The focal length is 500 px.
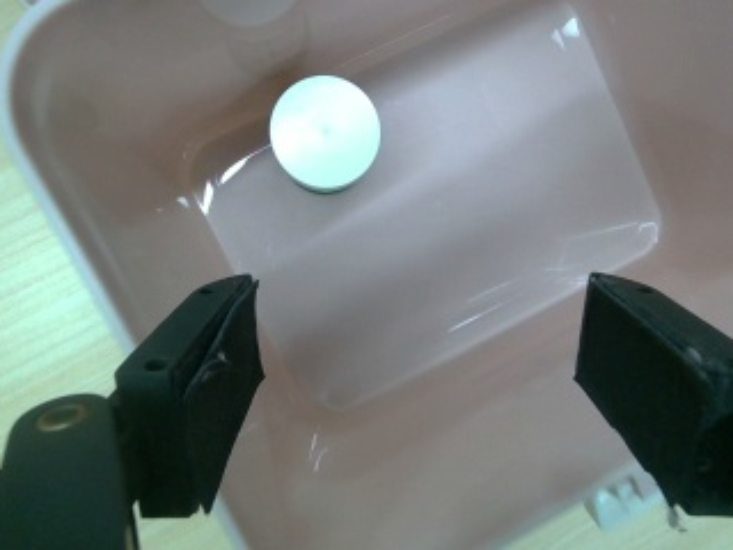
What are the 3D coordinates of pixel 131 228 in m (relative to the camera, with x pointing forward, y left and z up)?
(0.139, 0.066, 0.013)

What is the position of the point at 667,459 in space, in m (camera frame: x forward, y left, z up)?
(0.076, -0.047, -0.029)

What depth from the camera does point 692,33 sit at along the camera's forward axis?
7.92 inches

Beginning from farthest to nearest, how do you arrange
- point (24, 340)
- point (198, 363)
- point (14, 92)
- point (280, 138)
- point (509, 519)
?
1. point (24, 340)
2. point (280, 138)
3. point (509, 519)
4. point (14, 92)
5. point (198, 363)

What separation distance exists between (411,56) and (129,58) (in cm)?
13.2

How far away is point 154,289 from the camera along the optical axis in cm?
11.9

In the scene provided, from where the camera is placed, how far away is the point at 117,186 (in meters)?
0.14

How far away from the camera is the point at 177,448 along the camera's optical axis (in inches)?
2.74

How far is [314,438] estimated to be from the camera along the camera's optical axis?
24.3cm

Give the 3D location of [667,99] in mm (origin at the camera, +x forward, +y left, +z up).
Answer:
(224, -137, 80)

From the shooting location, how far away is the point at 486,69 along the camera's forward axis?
0.24 meters

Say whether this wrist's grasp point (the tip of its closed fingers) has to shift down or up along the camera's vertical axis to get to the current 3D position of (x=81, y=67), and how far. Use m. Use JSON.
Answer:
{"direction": "up", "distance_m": 0.060}

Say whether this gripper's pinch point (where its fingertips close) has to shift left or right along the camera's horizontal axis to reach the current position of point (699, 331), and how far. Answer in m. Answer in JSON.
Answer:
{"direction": "right", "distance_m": 0.041}

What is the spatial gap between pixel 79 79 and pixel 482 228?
176 millimetres

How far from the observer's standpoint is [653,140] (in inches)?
9.40

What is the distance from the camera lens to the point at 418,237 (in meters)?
0.24

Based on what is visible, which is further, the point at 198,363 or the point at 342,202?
the point at 342,202

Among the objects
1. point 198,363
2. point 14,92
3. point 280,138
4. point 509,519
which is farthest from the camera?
point 280,138

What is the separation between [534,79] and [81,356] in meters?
0.25

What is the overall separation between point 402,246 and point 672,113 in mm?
138

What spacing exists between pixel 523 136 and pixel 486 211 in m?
0.04

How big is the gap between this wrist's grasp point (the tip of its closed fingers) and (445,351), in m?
0.14

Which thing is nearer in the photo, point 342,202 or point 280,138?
point 280,138

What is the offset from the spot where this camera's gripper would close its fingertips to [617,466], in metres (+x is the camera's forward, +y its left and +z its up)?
(0.011, -0.053, -0.041)

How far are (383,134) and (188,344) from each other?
7.06 inches

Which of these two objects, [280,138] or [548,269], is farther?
[548,269]

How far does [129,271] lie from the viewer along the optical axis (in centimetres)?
11.7
